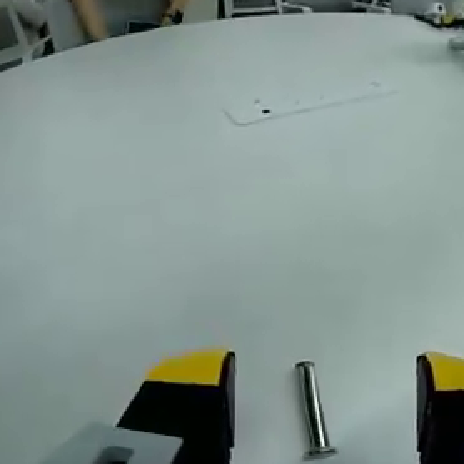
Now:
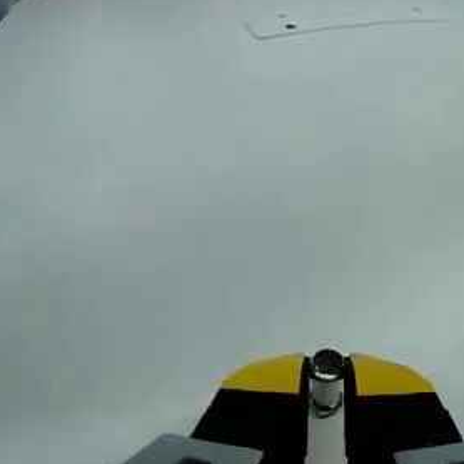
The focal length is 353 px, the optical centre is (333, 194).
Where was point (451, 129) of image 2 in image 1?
[419, 194]
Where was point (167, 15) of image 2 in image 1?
[150, 101]
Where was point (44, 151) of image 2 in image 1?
[53, 233]
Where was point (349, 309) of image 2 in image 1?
[356, 354]
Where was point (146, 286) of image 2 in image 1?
[177, 353]
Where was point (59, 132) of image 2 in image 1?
[65, 216]
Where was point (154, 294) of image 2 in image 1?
hidden
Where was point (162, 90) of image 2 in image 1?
[160, 177]
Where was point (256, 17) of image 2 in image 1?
[233, 103]
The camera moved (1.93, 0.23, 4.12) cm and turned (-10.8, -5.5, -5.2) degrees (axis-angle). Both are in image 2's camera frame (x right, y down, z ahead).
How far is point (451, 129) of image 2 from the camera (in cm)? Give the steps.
Same point in image 1: (419, 194)
Lens distortion: too large to triangulate
Estimated depth: about 29.1 cm
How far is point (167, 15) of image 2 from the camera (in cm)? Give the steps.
Same point in image 1: (150, 101)
Lens distortion: too large to triangulate
Estimated depth: about 39.1 cm
